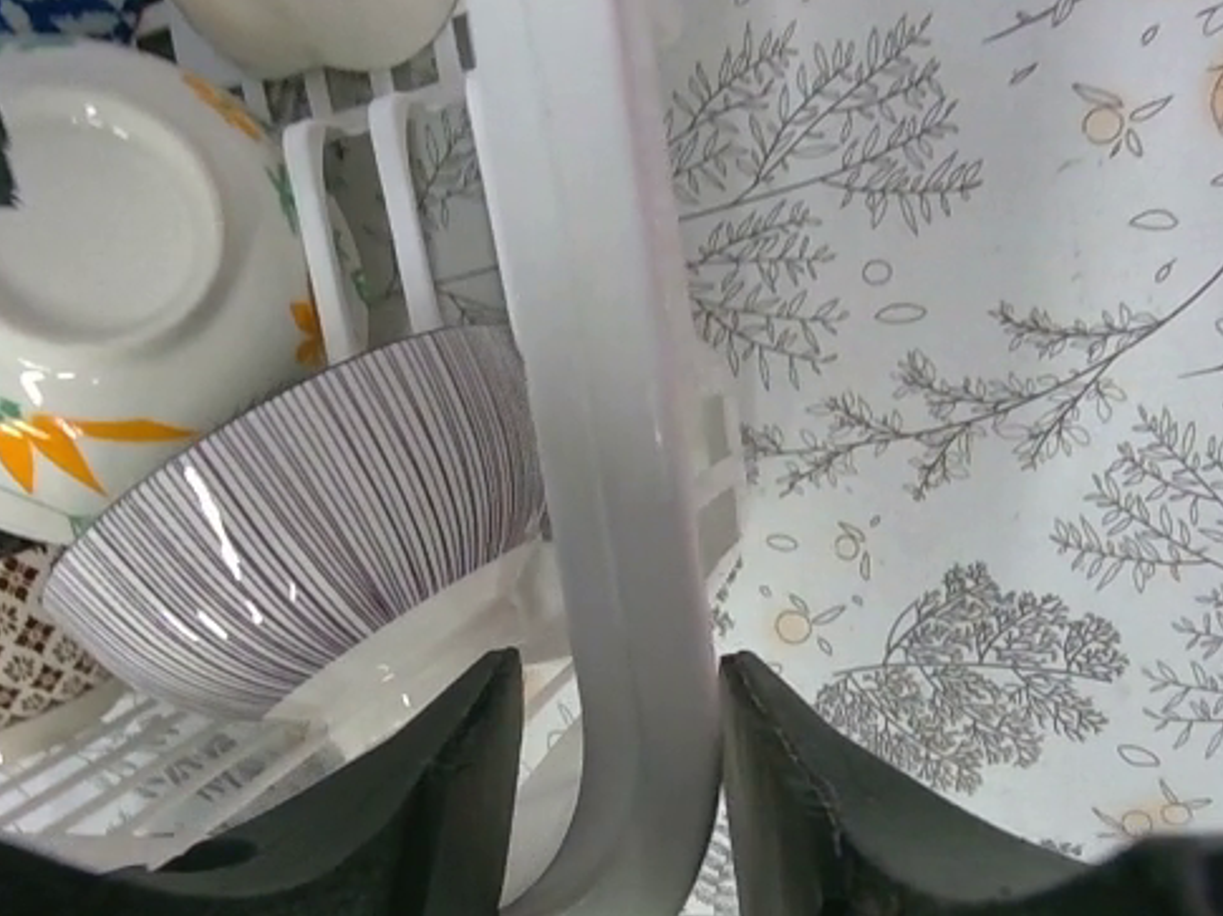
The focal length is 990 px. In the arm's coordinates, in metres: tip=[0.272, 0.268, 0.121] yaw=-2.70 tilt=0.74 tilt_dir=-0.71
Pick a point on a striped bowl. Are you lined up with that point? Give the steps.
Striped bowl: at (374, 480)
Where the gripper would land if lowered straight down: (786, 539)
Offset right in the picture ≈ -0.052 m
Offset up in the picture ≈ 0.026 m
Picture right, in the arm's axes = (cos(yaw), sin(yaw)) = (cos(-2.70), sin(-2.70)) = (-0.904, -0.427)
Picture up, in the arm's axes = (-sin(yaw), cos(yaw)) = (0.427, -0.904)
Move = offset right × picture right + offset up × picture up = -0.052 × (-0.904, -0.427) + 0.026 × (0.427, -0.904) = (0.058, -0.001) m
New position = tip + move = (0.272, 0.268) + (0.058, -0.001) = (0.330, 0.267) m
Length of the move = √(0.058² + (-0.001)²) = 0.058 m
Lined up (within 0.02 m)? 0.058 ≥ 0.02, so no
